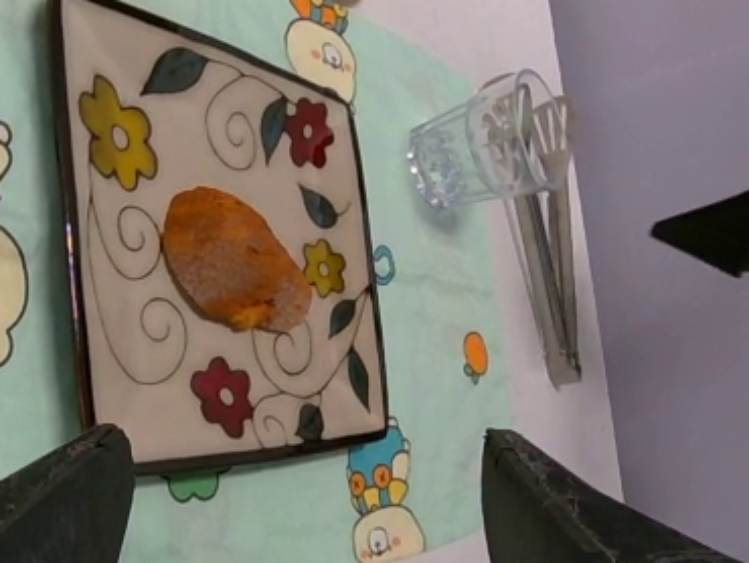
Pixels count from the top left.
### What is the length of the bread at (227, 260) at its widest or tallest, whichever is longer?
8.5 centimetres.

### At what distance from the camera does the bread at (227, 260) appear?
37.1 centimetres.

### What's the depth to the flowered plate?
38.2 centimetres.

